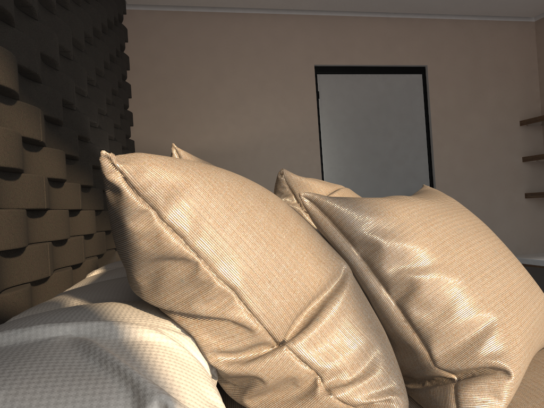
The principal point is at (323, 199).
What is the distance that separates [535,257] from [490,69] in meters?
1.69

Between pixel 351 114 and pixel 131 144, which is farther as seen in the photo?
pixel 351 114

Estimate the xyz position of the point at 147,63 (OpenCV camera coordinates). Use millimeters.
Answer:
(-1317, -1018, 3501)

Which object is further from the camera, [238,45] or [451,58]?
[451,58]

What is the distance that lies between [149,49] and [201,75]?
0.41 m

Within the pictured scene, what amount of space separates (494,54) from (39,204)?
391cm

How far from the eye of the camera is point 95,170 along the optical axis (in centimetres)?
220

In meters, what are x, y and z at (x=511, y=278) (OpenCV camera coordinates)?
(0.33, 0.14, 0.83)

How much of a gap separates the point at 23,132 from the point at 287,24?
2.81m

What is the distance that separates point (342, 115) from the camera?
3.90 meters

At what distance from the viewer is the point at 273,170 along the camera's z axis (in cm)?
370

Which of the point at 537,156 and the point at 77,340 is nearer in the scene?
the point at 77,340

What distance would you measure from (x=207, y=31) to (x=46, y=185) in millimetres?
2542

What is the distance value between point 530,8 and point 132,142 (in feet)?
11.2

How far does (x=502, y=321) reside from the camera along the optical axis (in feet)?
2.44

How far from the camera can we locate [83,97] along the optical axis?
2.03 meters

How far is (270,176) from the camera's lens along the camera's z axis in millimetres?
3691

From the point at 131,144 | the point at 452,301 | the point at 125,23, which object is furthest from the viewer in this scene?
the point at 125,23

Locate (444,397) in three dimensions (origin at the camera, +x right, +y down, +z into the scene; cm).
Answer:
(18, 30, 71)

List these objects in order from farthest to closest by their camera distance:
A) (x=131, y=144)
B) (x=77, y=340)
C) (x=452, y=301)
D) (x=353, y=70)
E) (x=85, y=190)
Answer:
(x=353, y=70) > (x=131, y=144) > (x=85, y=190) > (x=452, y=301) > (x=77, y=340)

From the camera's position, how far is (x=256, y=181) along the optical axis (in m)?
3.67

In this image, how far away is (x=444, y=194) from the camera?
41.8 inches

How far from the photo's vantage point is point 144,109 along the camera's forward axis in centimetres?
349
